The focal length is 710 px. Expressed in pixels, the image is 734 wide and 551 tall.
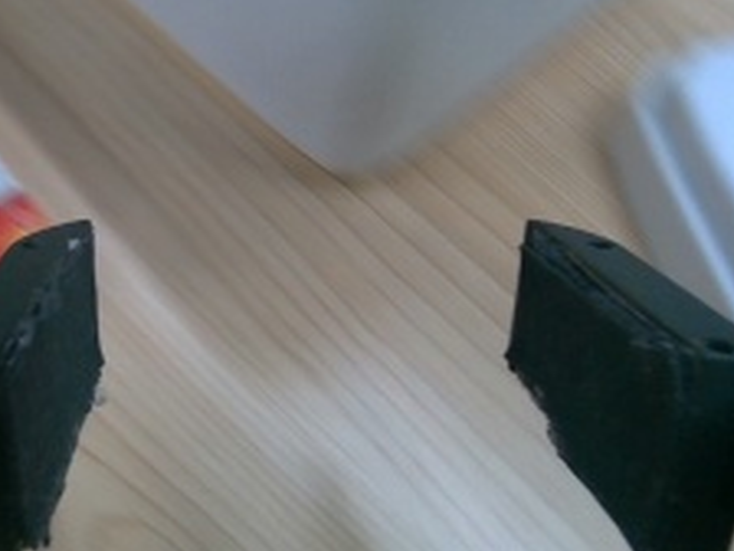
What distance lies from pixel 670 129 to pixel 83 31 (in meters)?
0.174

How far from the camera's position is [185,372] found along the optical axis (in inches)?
6.62

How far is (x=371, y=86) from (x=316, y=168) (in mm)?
45

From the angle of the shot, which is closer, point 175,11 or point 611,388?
point 611,388

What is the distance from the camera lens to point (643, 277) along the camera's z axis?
0.298ft

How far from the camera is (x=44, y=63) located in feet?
0.672

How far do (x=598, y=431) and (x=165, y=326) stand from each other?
112 millimetres

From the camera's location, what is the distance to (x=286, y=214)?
0.193m

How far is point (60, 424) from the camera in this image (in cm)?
8.0

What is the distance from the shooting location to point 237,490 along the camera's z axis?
6.23 inches

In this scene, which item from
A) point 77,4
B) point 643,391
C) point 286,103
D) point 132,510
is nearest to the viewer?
point 643,391

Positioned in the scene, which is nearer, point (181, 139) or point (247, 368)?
point (247, 368)

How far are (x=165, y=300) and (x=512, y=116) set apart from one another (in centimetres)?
11.8

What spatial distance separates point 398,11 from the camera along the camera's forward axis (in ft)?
0.462

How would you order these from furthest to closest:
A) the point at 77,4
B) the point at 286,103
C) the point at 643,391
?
1. the point at 77,4
2. the point at 286,103
3. the point at 643,391

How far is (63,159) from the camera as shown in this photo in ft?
0.622

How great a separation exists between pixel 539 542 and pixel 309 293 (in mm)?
76

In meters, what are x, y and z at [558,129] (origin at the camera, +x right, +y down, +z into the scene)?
(0.056, -0.044, 0.222)

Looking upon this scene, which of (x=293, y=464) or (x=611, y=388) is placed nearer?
(x=611, y=388)

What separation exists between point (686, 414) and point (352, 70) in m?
0.105

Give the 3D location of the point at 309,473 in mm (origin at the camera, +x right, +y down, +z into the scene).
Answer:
(-14, 44, 163)

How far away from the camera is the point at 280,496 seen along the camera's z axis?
15.9cm

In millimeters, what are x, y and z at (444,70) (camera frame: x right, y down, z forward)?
(18, -50, 175)
